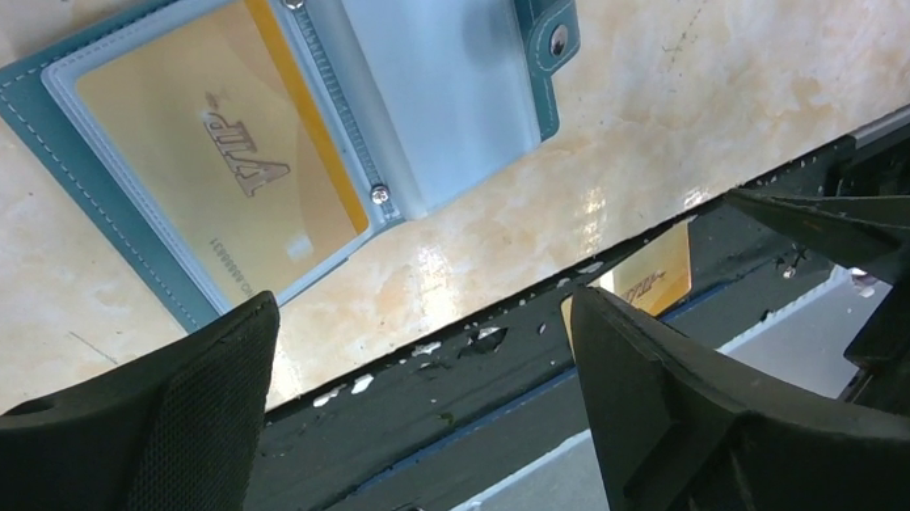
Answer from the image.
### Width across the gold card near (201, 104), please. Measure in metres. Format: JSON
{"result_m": 0.054}

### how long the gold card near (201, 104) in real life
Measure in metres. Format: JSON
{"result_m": 0.084}

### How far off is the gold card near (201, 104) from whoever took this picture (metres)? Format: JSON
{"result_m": 0.154}

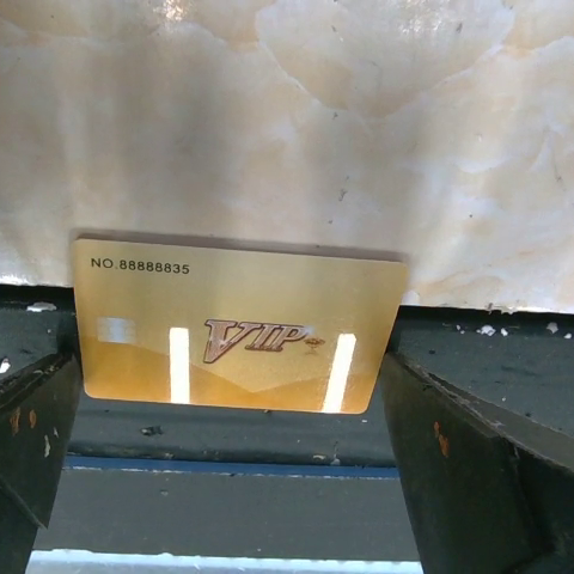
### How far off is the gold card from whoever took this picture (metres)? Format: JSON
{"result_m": 0.142}

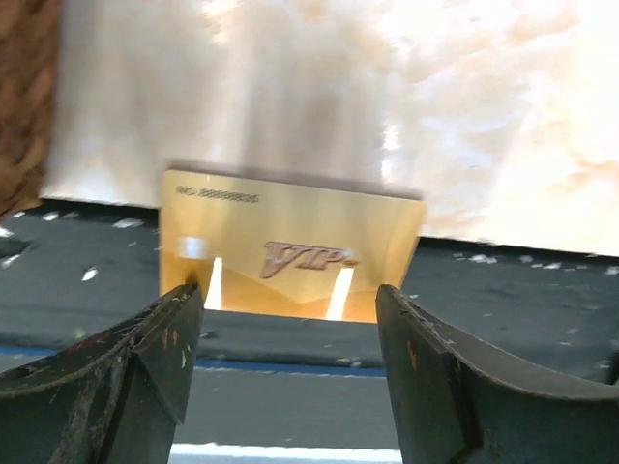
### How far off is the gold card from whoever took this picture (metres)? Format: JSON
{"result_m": 0.143}

